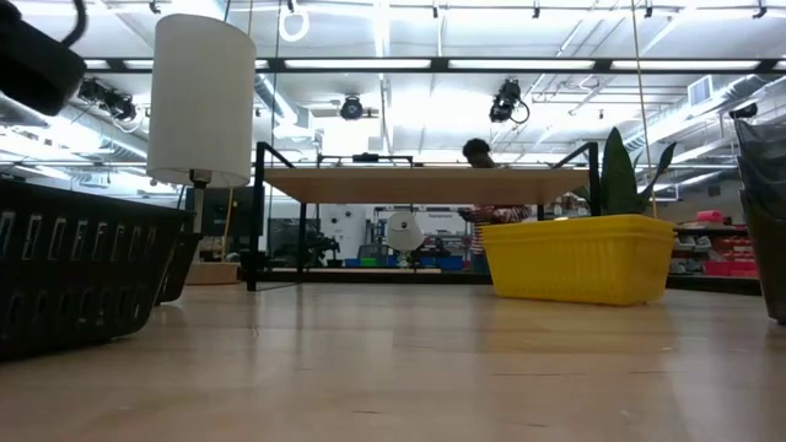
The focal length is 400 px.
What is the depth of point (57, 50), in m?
0.276
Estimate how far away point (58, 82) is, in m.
0.272
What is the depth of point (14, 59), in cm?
26.1
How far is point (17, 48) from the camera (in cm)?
25.9
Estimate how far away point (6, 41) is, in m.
0.256
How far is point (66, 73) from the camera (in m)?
0.277
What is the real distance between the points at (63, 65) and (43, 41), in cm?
1.8
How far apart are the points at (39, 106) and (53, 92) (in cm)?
2.6
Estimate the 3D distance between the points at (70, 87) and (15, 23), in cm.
4.5
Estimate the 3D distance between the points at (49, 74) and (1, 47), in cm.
2.6
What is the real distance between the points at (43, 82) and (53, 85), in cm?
0.6
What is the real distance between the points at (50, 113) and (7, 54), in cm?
4.8
